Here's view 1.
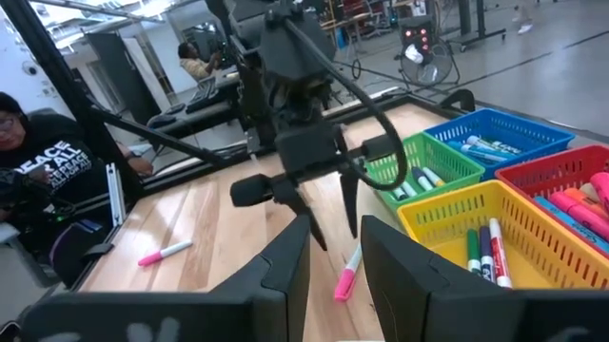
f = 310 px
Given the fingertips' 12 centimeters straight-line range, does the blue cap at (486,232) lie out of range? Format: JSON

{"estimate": true}

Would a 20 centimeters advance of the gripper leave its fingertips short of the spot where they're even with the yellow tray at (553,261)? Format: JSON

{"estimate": false}

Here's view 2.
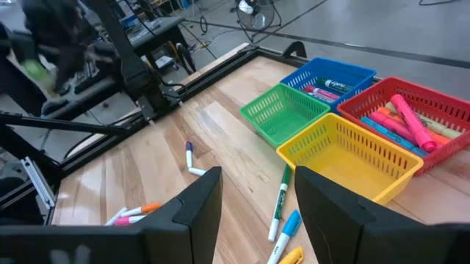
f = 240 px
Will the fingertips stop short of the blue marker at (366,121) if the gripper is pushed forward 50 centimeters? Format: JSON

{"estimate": false}

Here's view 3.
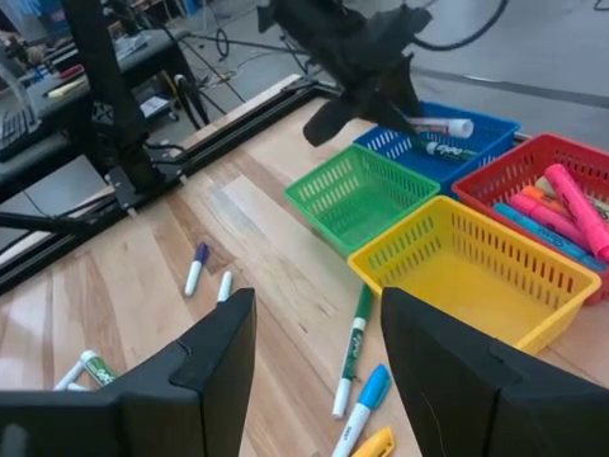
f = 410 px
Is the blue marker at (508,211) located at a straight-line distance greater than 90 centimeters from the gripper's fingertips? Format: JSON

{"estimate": false}

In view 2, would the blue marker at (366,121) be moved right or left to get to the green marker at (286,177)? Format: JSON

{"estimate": "left"}

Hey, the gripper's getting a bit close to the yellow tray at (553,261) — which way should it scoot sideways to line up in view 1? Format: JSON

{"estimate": "right"}

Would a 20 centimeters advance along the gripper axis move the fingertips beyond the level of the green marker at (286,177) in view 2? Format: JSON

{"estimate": false}

